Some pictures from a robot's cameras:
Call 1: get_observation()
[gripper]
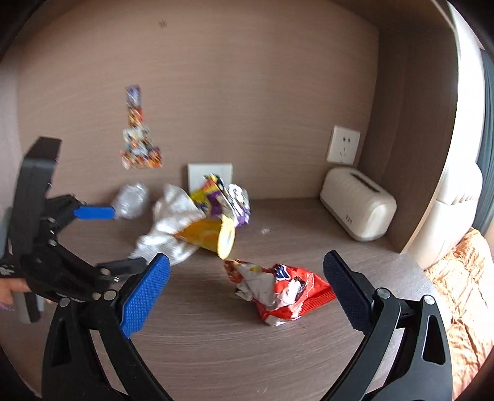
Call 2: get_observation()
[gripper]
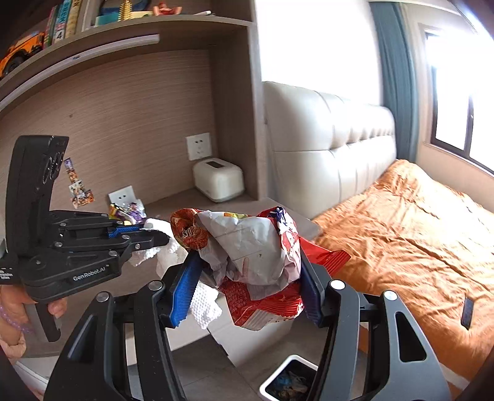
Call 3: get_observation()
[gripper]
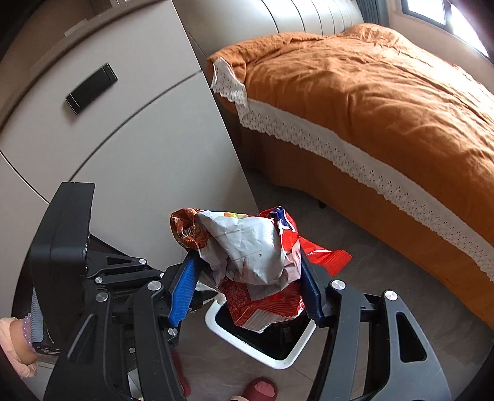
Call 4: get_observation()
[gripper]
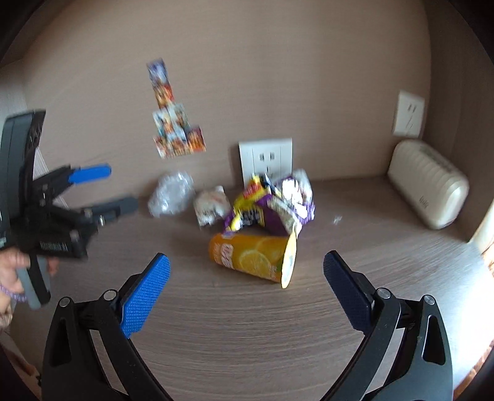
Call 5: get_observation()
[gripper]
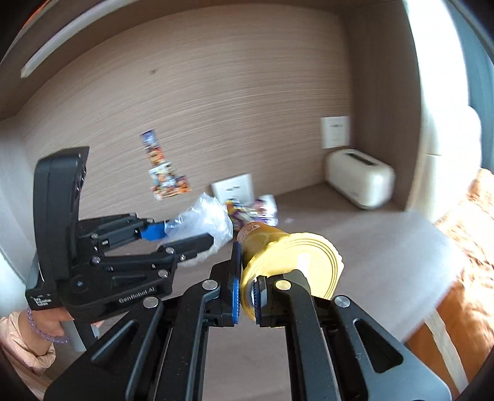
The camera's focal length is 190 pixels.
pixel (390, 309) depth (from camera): 186 mm
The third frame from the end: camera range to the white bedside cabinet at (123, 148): 235 mm
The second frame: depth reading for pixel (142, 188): 555 mm
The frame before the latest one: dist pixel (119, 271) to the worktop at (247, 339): 200 mm
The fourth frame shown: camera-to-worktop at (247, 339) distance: 148 mm
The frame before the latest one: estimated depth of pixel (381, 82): 211 mm
